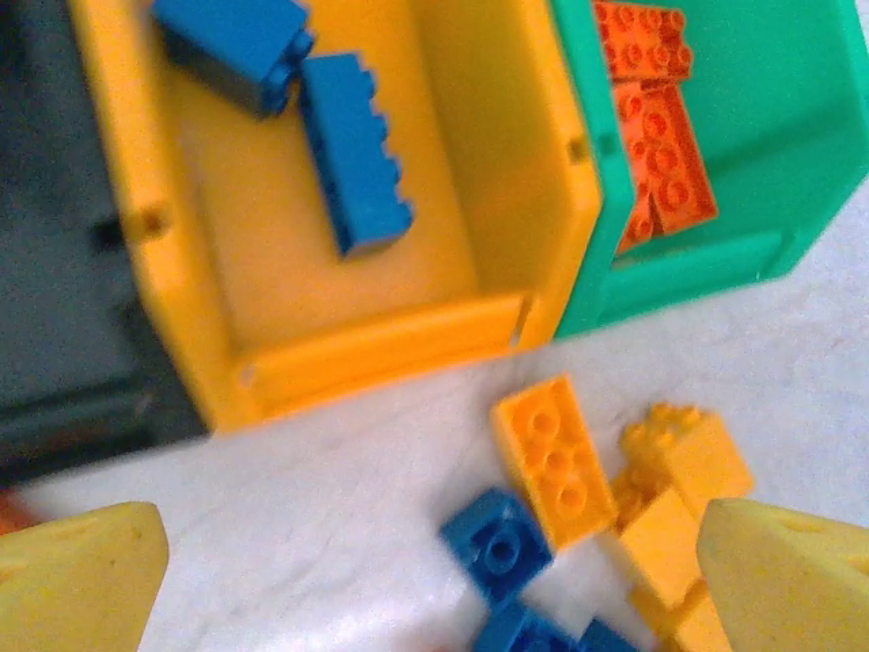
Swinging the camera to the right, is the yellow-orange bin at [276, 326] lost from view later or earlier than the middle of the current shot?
Earlier
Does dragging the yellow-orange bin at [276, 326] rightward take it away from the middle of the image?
No
